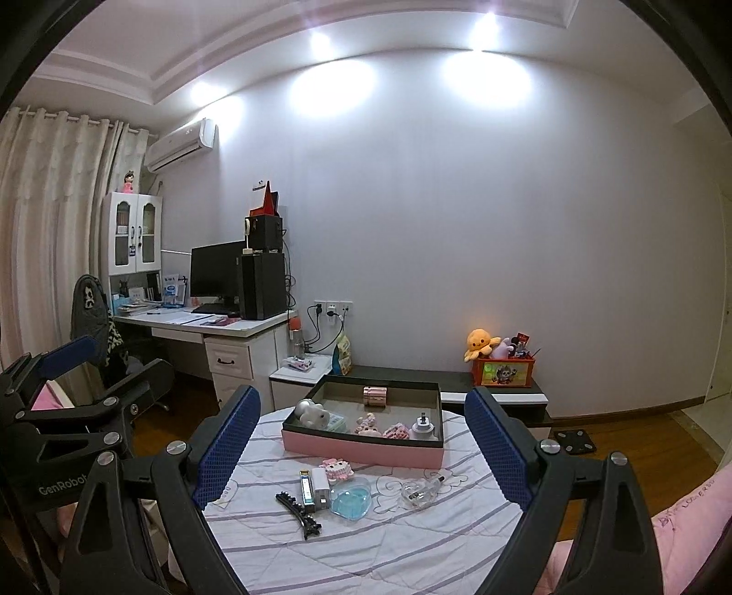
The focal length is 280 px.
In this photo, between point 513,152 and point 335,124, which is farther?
point 335,124

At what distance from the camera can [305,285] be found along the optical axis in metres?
1.671

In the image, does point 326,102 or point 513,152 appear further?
point 326,102

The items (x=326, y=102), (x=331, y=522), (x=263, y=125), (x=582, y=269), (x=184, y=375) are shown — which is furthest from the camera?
(x=184, y=375)

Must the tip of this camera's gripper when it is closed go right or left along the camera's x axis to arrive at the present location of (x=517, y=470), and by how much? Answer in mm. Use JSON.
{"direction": "right", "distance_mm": 47}

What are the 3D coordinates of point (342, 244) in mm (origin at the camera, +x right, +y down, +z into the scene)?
(-99, -391, 1572)

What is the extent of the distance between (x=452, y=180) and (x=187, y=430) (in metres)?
2.178

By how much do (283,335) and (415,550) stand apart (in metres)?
1.419

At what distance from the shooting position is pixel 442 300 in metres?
1.482

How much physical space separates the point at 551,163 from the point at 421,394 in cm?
154.0

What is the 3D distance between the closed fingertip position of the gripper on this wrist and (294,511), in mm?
294

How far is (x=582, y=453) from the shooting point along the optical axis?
1073mm

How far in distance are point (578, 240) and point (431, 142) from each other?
3.337 feet

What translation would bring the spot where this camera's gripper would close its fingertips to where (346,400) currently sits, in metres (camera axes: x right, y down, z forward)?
(-0.034, 0.162, 0.499)

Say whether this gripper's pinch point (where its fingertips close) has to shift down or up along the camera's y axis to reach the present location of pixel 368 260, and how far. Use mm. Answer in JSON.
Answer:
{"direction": "up", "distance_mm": 330}

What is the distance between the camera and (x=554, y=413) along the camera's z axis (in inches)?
55.09

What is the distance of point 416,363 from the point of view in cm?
157.8

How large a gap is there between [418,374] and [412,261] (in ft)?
2.031

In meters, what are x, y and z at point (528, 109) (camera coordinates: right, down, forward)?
(1.024, -1.240, 1.144)

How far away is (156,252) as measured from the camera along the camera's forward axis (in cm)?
194.7

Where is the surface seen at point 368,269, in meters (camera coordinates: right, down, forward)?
(0.045, -0.243, 1.559)

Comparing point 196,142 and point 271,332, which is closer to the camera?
point 271,332

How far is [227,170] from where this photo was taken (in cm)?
170.1

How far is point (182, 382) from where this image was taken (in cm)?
210.6

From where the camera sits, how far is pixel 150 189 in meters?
1.953

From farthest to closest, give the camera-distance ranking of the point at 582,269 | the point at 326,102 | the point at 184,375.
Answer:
the point at 184,375, the point at 326,102, the point at 582,269

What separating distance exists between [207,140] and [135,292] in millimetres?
1388
